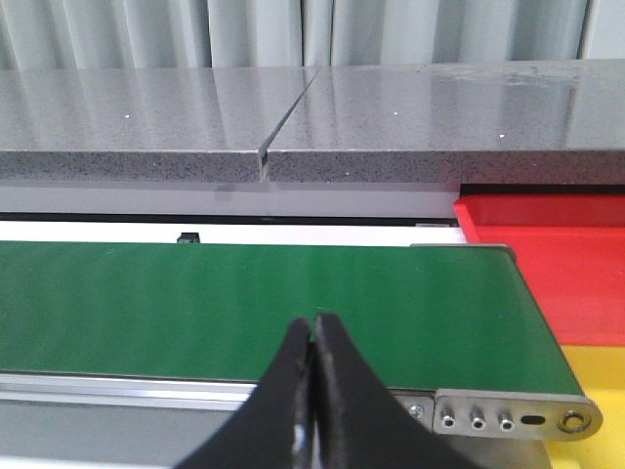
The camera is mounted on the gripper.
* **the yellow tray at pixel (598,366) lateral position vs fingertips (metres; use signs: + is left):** -0.19
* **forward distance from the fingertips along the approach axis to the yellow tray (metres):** 0.18
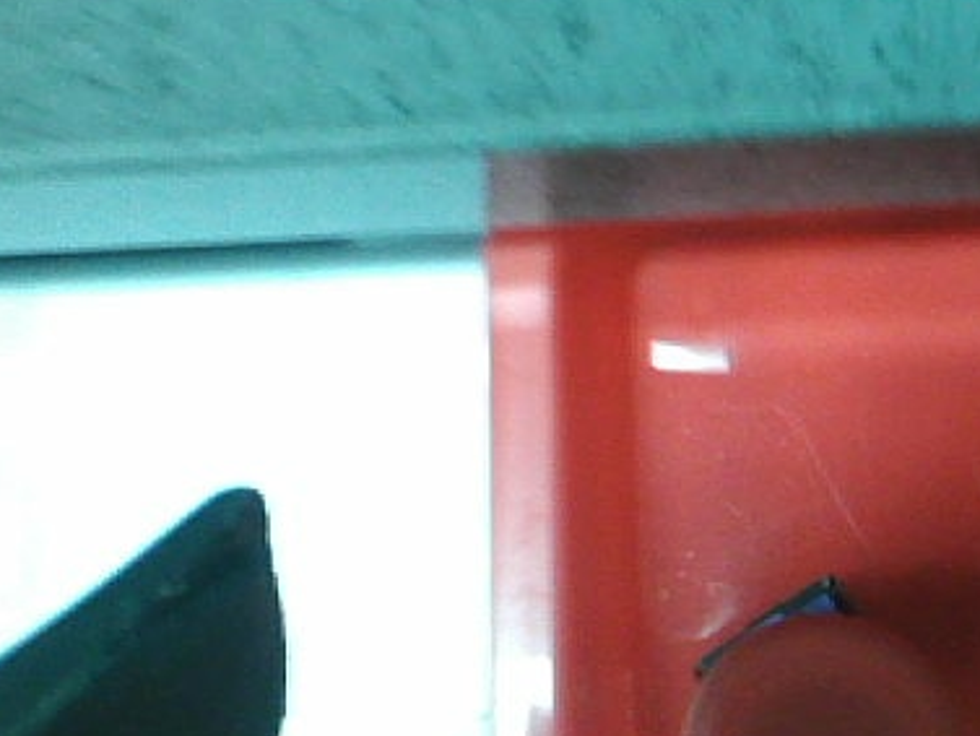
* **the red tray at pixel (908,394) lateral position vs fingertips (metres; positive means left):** -0.04
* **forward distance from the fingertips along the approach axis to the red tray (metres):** 0.12
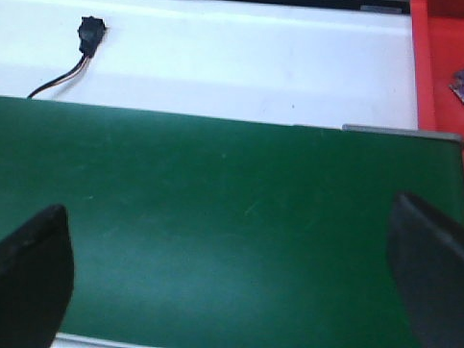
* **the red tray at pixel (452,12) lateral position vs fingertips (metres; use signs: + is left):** -0.21
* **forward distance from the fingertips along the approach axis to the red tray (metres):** 0.35
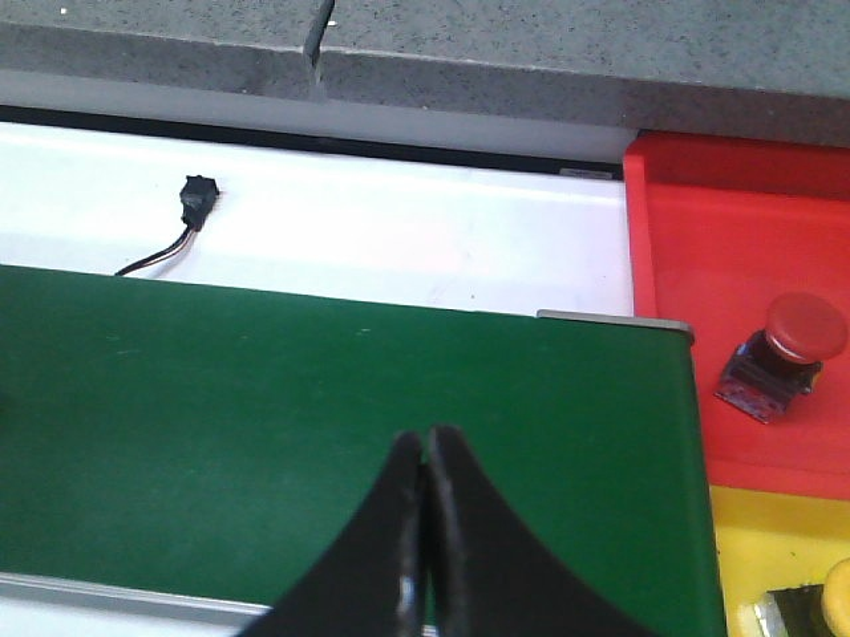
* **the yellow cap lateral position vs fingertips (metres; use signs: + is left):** -0.16
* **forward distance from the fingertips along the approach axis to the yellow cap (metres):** 0.11
